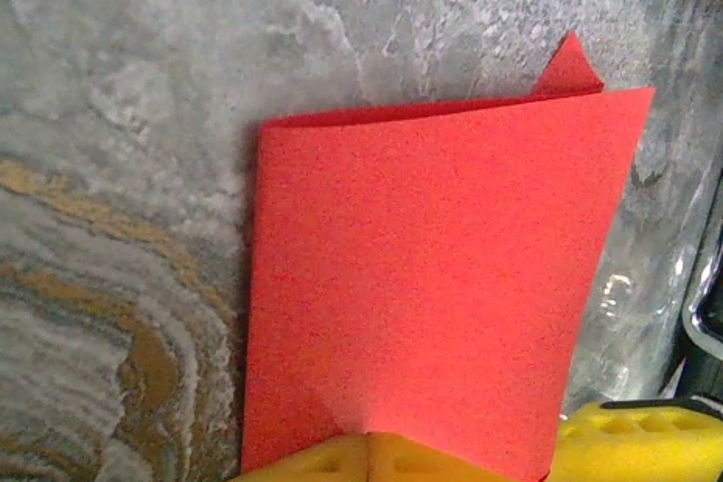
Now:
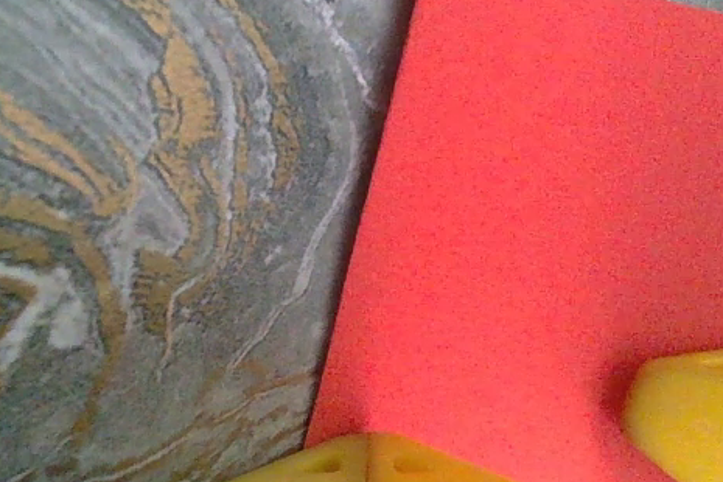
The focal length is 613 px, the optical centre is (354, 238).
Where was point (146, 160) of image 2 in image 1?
[114, 434]
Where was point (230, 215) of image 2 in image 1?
[191, 450]
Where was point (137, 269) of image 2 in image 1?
out of view
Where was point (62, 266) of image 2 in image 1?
out of view
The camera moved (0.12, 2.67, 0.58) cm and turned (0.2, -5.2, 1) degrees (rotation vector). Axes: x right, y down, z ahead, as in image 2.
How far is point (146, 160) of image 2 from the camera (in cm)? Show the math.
In image 1: (114, 434)
Lens distortion: small
Corrected for the turn = (114, 434) rotated by (-0.2, 5.2, -1) degrees = (179, 434)
Parallax in y = 434 - 160 = 274 px
Pixels from centre = 434 - 238 = 196 px
Depth = (focal length · move down - pixels from centre · move ahead) / parallax = (613 · 2.67 - 196 · 0.58) / 274 = (1636.71 - 113.68) / 274 = 1523.03 / 274 = 5.6 cm
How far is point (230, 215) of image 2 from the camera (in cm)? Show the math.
In image 1: (191, 450)
Lens distortion: small
Corrected for the turn = (191, 450) rotated by (-0.2, 5.2, -1) degrees = (253, 451)
Parallax in y = 451 - 215 = 236 px
Pixels from centre = 451 - 238 = 213 px
Depth = (focal length · move down - pixels from centre · move ahead) / parallax = (613 · 2.67 - 213 · 0.58) / 236 = (1636.71 - 123.54) / 236 = 1513.17 / 236 = 6.4 cm
